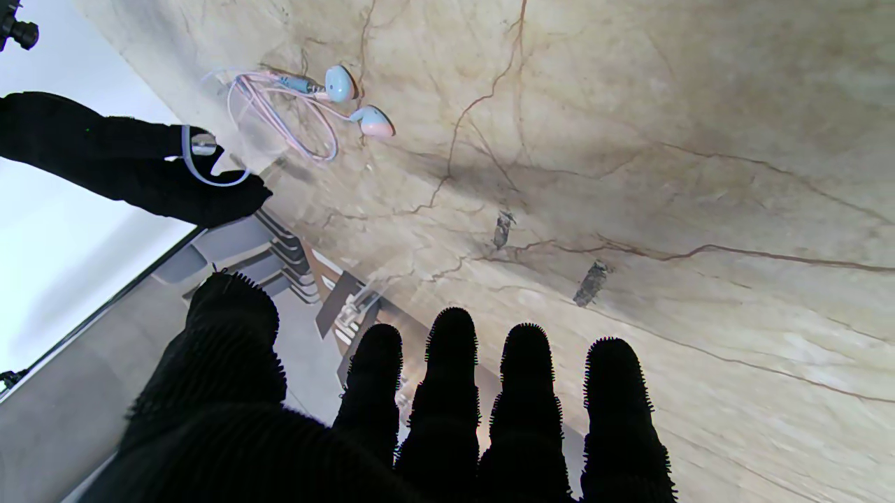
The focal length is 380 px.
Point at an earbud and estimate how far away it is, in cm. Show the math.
Location: (368, 116)
Edge pixels: (359, 109), (387, 136)
Span in pixels = √((387 − 359)² + (136 − 109)²) = 39 px
Physical span ≈ 2.1 cm
Distance = focal length × physical span ÷ span in pixels = 380 × 2.1 ÷ 39 = 20.5 cm
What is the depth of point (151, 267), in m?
0.85
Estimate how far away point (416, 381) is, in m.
0.58
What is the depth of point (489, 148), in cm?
16.5
